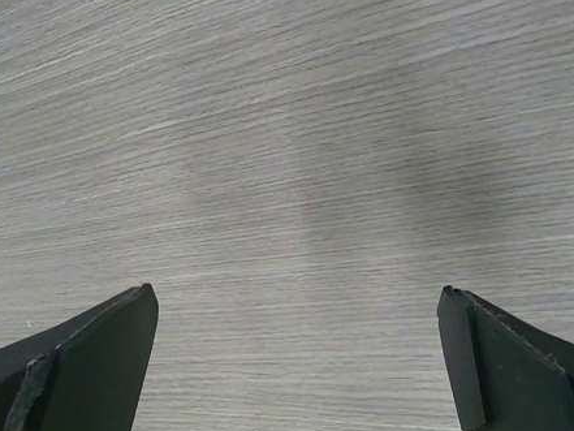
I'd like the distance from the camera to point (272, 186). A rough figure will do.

Depth: 26 cm.

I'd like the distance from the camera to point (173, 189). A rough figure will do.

Depth: 28 cm.

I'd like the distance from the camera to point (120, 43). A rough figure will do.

Depth: 28 cm.

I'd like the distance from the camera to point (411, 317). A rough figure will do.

Depth: 23 cm.

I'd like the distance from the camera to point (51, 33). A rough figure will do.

Depth: 30 cm.

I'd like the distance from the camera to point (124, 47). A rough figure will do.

Depth: 28 cm.

